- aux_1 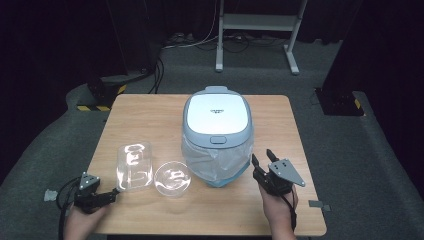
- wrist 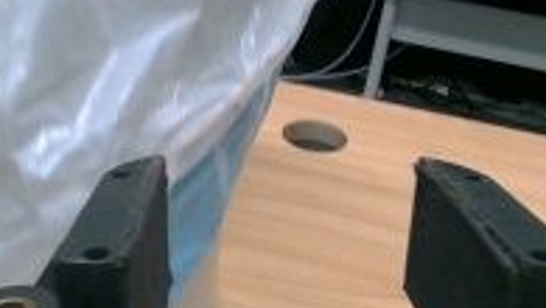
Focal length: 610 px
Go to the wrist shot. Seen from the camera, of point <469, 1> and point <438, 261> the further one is point <469, 1>.
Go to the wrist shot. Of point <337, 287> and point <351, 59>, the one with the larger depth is point <351, 59>.
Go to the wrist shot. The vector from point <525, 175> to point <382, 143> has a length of 4 in.
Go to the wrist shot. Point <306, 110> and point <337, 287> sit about 8 in from each other.
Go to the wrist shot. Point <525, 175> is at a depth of 18 in.
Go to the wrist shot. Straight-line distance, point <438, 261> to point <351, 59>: 79 in.
